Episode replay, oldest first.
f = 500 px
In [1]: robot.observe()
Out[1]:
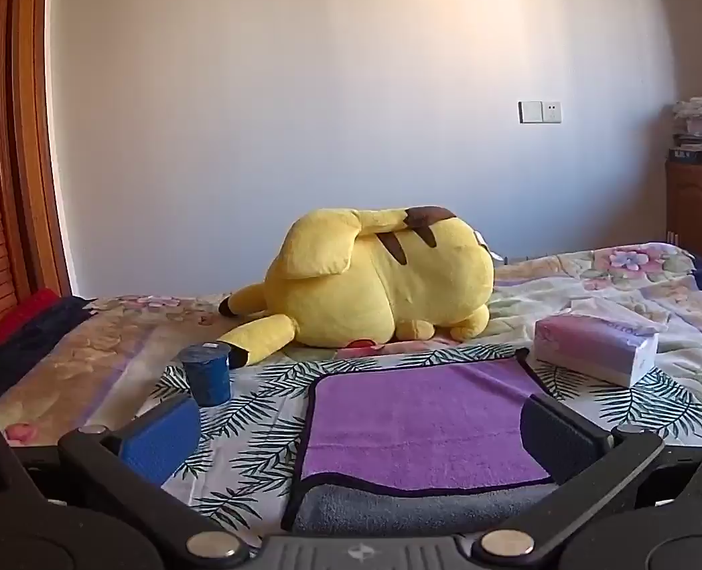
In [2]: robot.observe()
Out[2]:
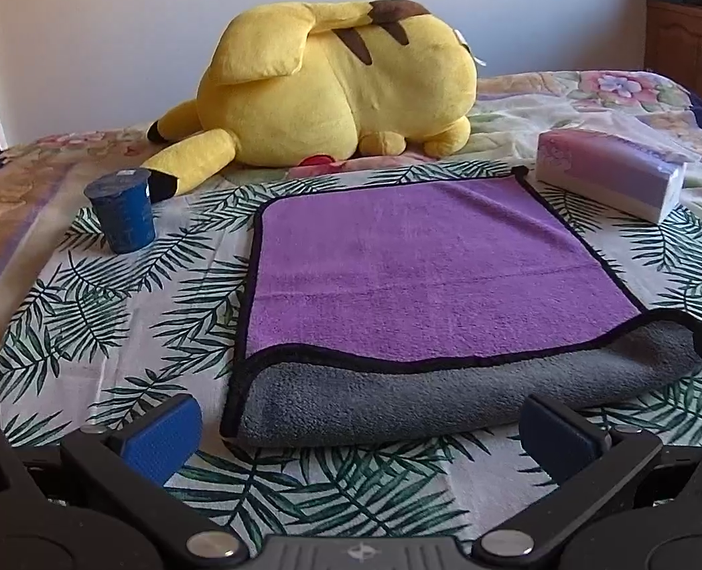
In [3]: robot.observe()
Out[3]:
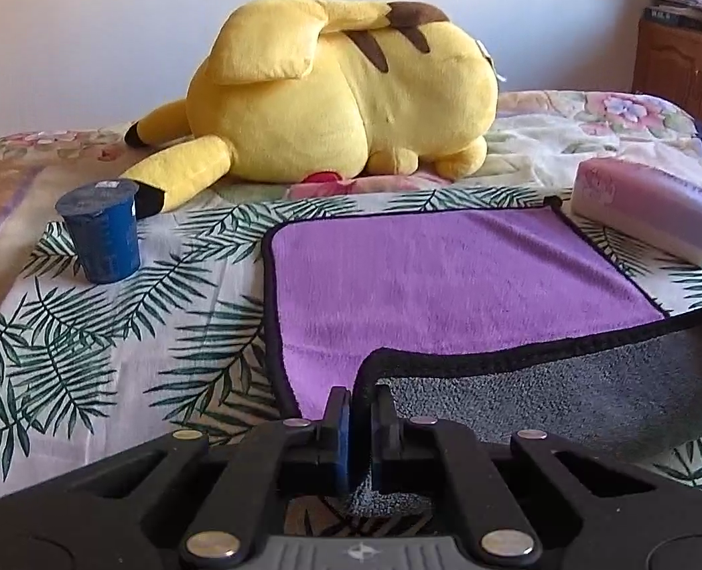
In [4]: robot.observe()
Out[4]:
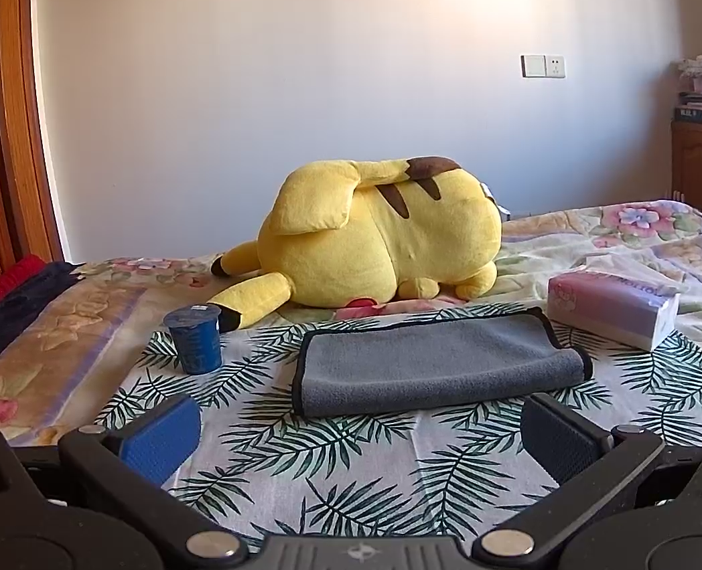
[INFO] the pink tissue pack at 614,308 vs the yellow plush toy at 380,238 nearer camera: pink tissue pack
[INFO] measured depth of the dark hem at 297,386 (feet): 1.5
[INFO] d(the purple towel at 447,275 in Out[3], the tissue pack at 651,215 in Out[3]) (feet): 0.7
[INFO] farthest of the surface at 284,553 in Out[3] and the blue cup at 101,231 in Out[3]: blue cup at 101,231 in Out[3]
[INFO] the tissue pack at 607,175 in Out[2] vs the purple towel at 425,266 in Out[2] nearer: purple towel
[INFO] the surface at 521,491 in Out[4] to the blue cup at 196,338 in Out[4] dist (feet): 1.2
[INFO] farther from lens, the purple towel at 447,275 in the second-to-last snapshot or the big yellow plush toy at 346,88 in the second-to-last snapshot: big yellow plush toy
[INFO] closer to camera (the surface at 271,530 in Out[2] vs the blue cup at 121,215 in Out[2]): surface at 271,530 in Out[2]
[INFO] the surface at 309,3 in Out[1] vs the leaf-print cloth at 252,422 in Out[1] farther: surface at 309,3 in Out[1]
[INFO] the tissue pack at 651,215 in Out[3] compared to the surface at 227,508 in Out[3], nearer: surface at 227,508 in Out[3]
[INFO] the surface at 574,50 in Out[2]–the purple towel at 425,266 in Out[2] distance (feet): 5.2
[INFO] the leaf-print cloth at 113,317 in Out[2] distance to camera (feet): 1.1
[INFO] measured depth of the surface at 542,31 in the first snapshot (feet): 5.1
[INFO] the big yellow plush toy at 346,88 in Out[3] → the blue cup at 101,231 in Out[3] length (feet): 1.0
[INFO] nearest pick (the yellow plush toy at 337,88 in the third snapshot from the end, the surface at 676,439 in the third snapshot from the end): surface at 676,439 in the third snapshot from the end
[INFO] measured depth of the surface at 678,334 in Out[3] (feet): 0.6
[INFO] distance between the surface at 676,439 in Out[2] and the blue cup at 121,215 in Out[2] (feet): 1.5
